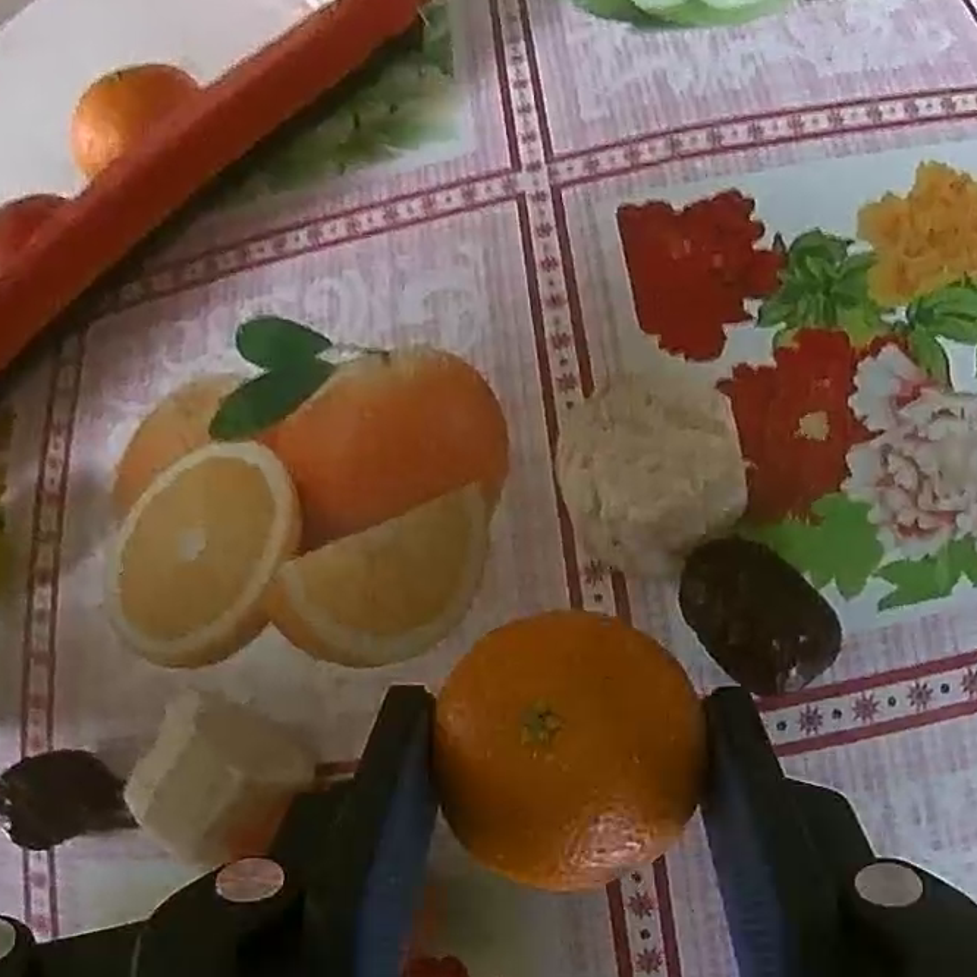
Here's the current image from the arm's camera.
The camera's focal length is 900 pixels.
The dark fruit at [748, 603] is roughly 0.7in across.
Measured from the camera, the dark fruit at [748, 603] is 5.2in away.
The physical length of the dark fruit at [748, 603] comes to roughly 1.1in.
